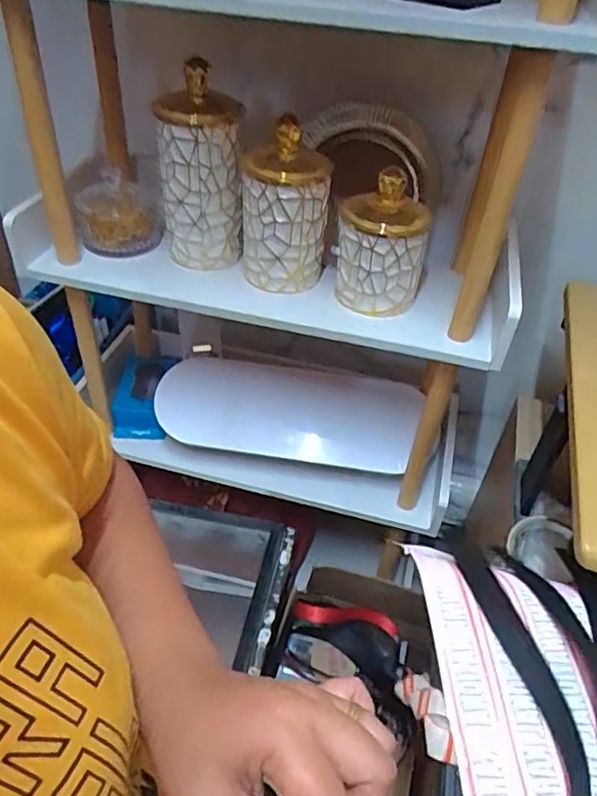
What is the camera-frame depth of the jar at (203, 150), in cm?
69.4
